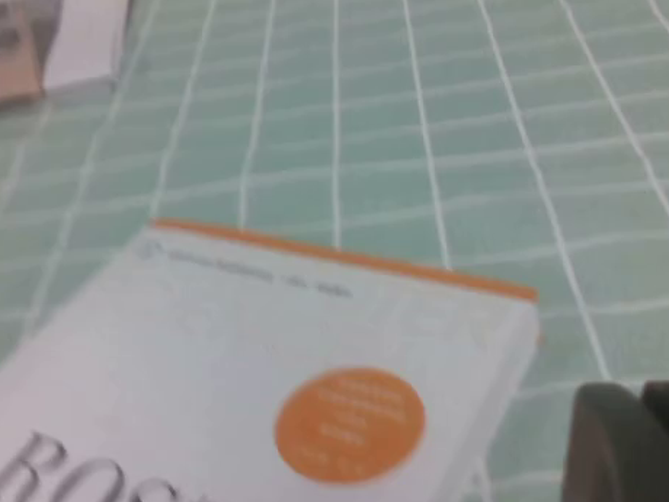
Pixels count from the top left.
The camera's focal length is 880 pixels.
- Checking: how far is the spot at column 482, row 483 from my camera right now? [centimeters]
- I'd estimate 28.8 centimeters.
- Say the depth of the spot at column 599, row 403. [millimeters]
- It's 107 millimeters away.
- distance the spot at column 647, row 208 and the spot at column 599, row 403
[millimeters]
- They're about 305 millimeters apart.
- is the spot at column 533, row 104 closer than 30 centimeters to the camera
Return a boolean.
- false
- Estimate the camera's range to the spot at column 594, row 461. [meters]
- Around 0.105 meters.
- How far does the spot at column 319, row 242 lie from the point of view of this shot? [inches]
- Looks like 16.2 inches.
